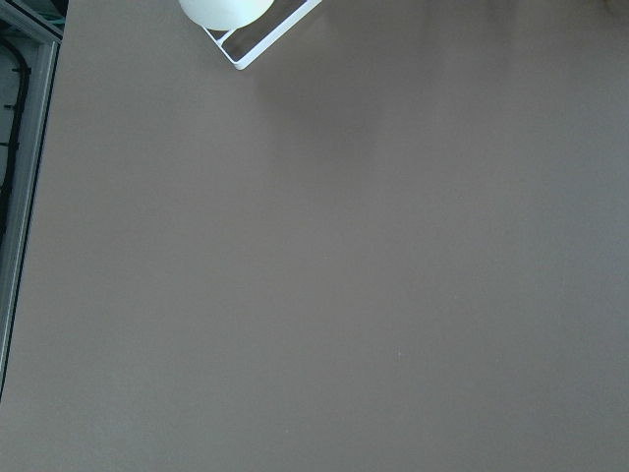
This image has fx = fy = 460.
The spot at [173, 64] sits 389 mm from the camera.
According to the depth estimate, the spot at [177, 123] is 387 mm from the camera.
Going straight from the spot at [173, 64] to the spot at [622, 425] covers 455 mm.
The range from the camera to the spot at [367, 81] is 370 mm.
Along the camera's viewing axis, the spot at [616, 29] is 350 mm out.
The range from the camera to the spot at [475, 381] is 352 mm.
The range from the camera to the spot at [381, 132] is 367 mm.
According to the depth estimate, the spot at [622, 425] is 338 mm from the camera.
